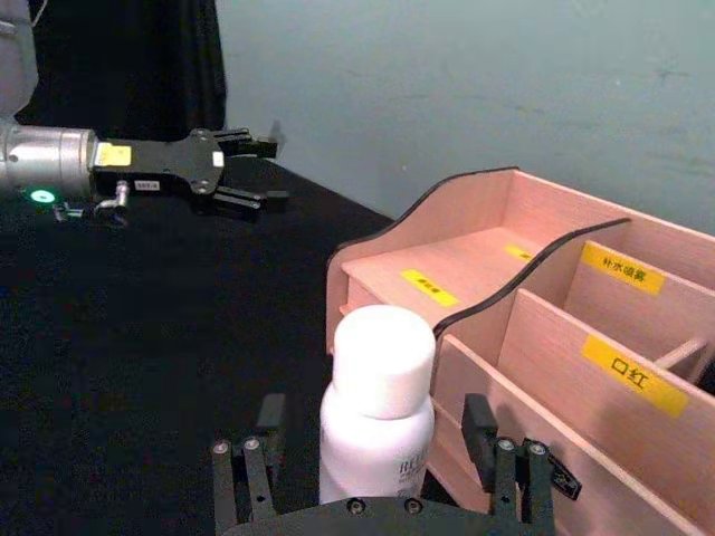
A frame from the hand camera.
1. The point at (188, 412) — depth in m?
0.300 meters
2. Depth of the point at (361, 347) from the viewer in m?
0.146 meters
3. quick check: the point at (43, 392) or the point at (136, 305) closer to cam?
The point at (43, 392)
4. Let me know whether the point at (520, 285) is farther from the camera than 0.12 meters.
Yes
5. What distance is there between the point at (505, 413) and the point at (667, 382) in m?
0.073 meters
6. Measure the point at (43, 392) to the point at (520, 285), straight line. (in m)
0.333 meters
7. how far is the point at (361, 347) from the point at (188, 412) in real life
(in m)
0.206 meters
